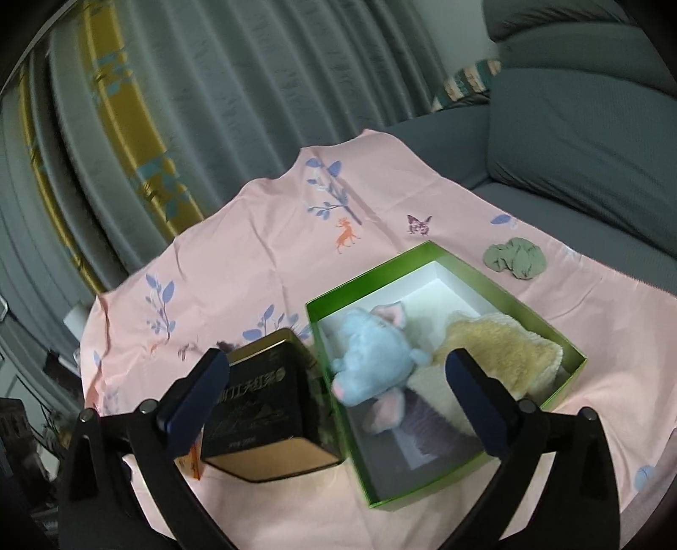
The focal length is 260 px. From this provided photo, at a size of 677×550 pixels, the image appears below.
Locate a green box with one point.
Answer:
(546, 406)

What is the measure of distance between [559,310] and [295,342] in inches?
13.57

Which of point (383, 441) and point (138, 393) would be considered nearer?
point (383, 441)

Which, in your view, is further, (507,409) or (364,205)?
(364,205)

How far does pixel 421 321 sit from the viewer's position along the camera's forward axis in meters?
0.340

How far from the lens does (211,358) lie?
91 millimetres

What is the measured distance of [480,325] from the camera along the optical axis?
214mm

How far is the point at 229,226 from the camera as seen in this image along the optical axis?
62.9 centimetres

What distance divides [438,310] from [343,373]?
185 mm

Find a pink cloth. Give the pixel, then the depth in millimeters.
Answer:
(262,237), 622 millimeters

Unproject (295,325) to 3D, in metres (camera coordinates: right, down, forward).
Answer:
(-0.076, 0.086, 0.442)

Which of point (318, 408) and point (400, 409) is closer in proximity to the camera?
point (400, 409)

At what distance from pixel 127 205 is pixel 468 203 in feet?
4.216

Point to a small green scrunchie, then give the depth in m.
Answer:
(514, 258), 0.322 m

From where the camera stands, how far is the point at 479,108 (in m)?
0.668

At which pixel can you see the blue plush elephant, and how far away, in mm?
(372,360), 213 mm

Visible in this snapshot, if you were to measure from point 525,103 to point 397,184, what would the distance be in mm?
433

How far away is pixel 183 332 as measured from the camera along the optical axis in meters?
0.592

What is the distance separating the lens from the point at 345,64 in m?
0.850

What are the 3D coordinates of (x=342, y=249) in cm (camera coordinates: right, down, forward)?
(0.7, -5.8, 56.1)

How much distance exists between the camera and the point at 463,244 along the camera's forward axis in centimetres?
43.5
